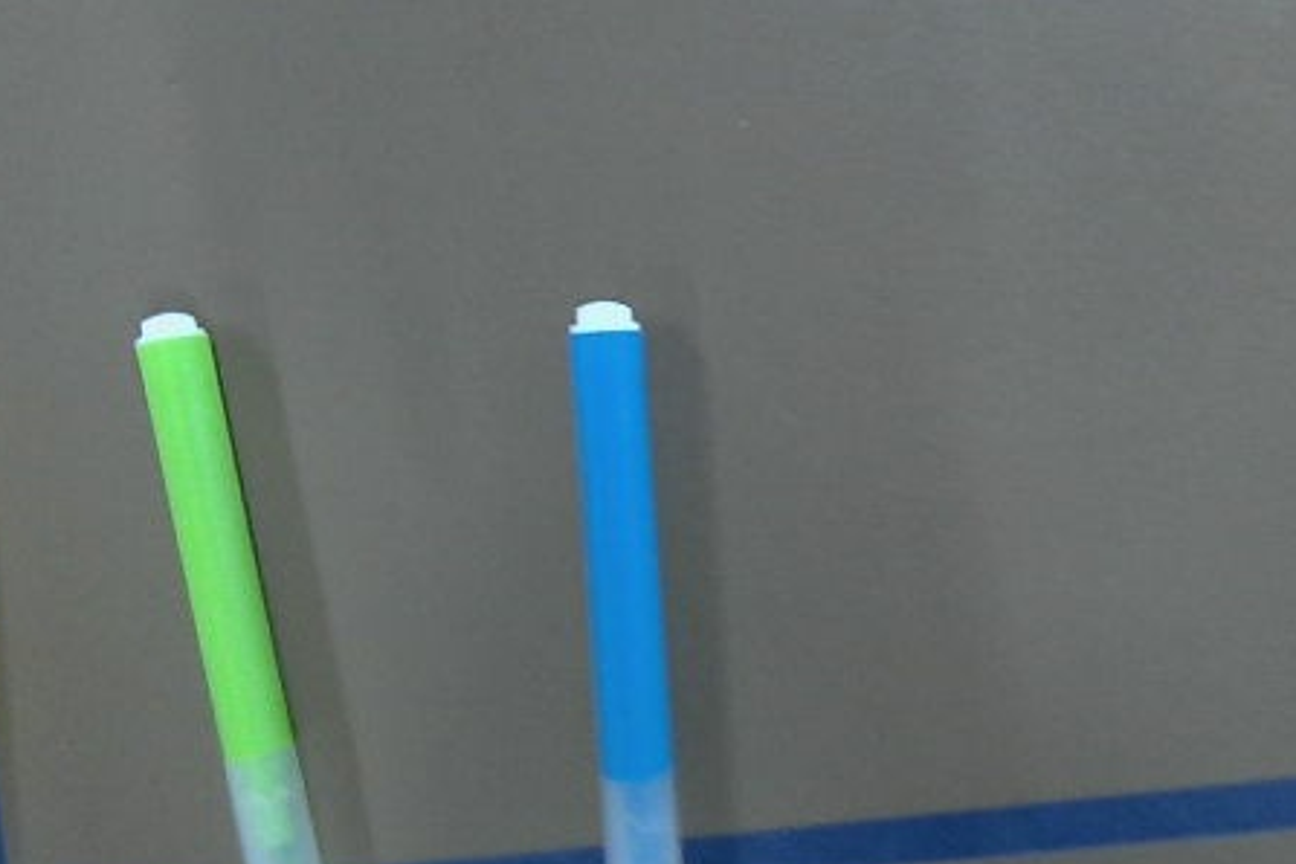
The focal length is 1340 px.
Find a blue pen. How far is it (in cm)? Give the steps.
Pixel: (607, 337)
Endpoints: (592, 632), (661, 627)
Span in the image = √((661 − 592)² + (632 − 627)²) = 69 px
True span ≈ 1.3 cm
Distance = focal length × true span / span in the image = 1340 × 1.3 / 69 = 25.2 cm
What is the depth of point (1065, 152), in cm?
26.1
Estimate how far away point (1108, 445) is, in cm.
25.8
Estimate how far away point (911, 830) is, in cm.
26.1
